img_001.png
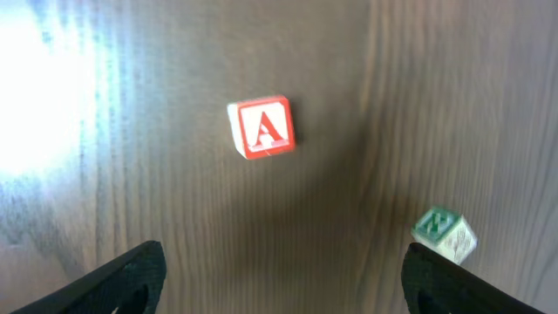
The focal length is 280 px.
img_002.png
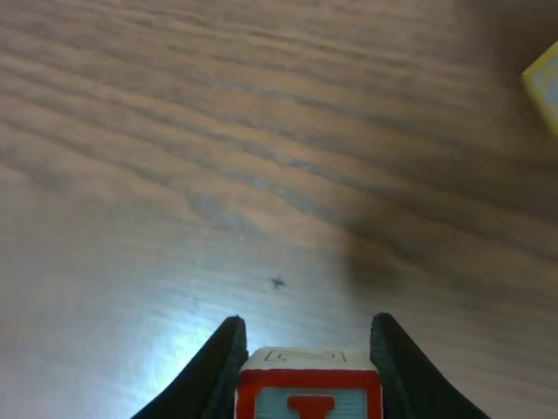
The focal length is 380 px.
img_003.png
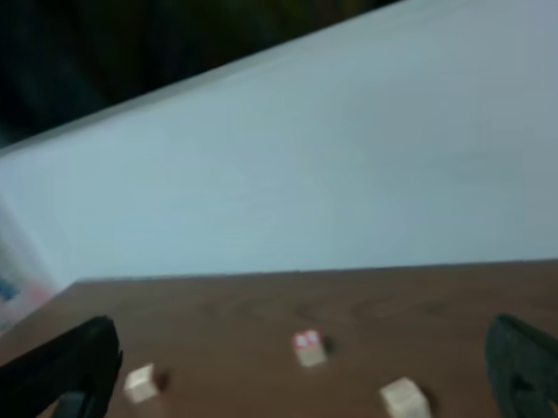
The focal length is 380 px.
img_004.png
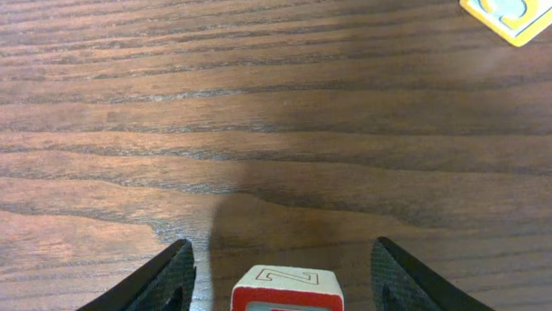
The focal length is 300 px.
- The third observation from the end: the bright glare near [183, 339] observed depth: 17 cm
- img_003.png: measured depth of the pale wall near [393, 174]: 56 cm
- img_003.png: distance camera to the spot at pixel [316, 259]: 70 cm
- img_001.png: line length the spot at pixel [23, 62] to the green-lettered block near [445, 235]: 29 cm
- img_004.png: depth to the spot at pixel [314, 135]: 11 cm
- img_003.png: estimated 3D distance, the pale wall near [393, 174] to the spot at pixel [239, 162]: 28 cm
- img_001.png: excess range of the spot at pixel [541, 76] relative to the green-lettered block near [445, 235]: 4 cm
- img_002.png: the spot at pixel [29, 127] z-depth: 19 cm
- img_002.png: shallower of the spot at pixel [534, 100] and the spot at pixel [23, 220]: the spot at pixel [534, 100]
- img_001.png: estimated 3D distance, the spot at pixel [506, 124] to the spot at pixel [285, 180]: 21 cm
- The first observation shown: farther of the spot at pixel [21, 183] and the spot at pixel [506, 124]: the spot at pixel [506, 124]
